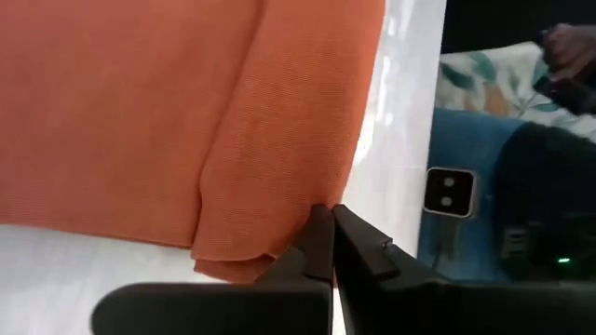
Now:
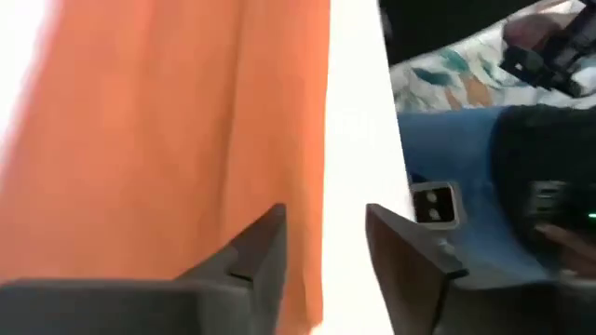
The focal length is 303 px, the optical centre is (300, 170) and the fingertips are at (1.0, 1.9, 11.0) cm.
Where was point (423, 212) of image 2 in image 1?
[434, 198]
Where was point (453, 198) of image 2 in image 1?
[471, 189]
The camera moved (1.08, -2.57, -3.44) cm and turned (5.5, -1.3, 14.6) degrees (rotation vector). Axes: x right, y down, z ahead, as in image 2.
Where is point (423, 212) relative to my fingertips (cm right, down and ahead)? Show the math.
In image 1: (434, 198)
Lens distortion: small
Corrected for the turn = (434, 198) rotated by (-5.5, 1.3, -14.6) degrees = (450, 191)
Parallax in x = 450 − 423 = 27 px
Pixels from centre = 450 − 300 = 150 px
Depth = (focal length × move right − pixels from centre × move ahead) / parallax = (303 × 1.08 − 150 × (-3.44)) / 27 = (327.24 − (-516)) / 27 = 843.24 / 27 = 31.2 cm
Right of the camera = (x − centre x) × depth / focal length = (423 − 300) × 31.2 / 303 = 12.7 cm
Down from the camera = (y − centre y) × depth / focal length = (212 − 170) × 31.2 / 303 = 4.3 cm
From the fingertips = (right, down, depth) − fingertips = (12.7, 4.3, 31.2) − (1.0, 1.9, 11.0) = (11.7, 2.4, 20.2) cm
If I closed now, would that point be between the fingertips? no
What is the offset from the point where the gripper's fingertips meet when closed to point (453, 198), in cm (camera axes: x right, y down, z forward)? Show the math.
In image 1: (471, 189)
Lens distortion: small
Corrected for the turn = (471, 189) rotated by (-5.5, 1.3, -14.6) degrees = (484, 173)
Parallax in x = 484 − 453 = 31 px
Pixels from centre = 484 − 300 = 184 px
Depth = (focal length × move right − pixels from centre × move ahead) / parallax = (303 × 1.08 − 184 × (-3.44)) / 31 = (327.24 − (-632.96)) / 31 = 960.2 / 31 = 31.0 cm
Right of the camera ≈ 15.8 cm
Down from the camera ≈ 2.9 cm
From the fingertips = (right, down, depth) − fingertips = (15.8, 2.9, 31.0) − (1.0, 1.9, 11.0) = (14.8, 1.0, 20.0) cm
If I closed now, would that point be between the fingertips? no
